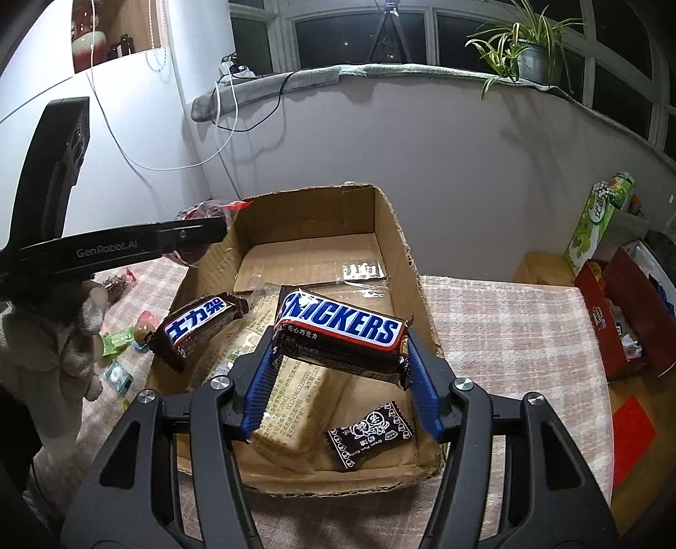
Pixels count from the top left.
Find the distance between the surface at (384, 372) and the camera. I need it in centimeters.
10.1

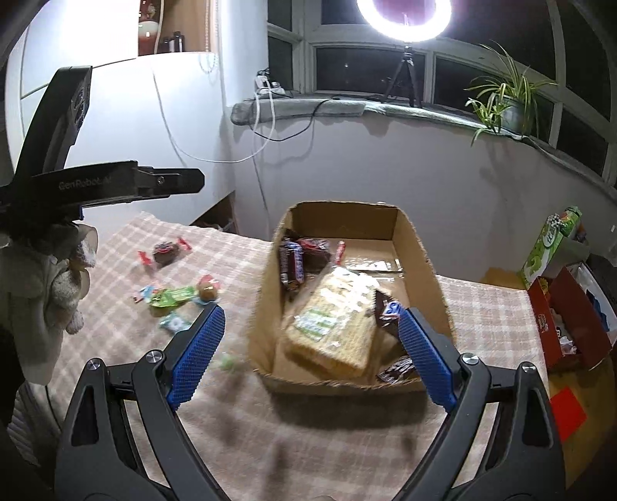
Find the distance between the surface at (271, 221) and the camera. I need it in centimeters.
85.5

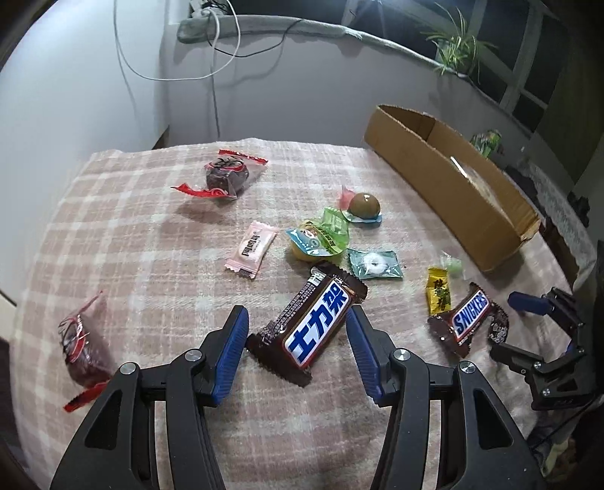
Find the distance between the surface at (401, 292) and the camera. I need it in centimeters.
16.1

